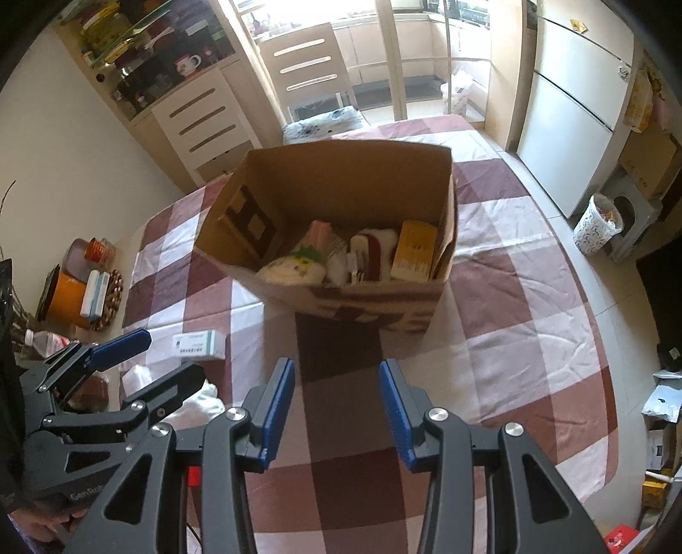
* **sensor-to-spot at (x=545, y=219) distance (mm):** 319
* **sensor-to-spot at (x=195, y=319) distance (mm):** 398
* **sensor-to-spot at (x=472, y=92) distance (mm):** 1324
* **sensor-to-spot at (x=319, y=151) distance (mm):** 251
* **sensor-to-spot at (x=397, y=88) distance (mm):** 1143
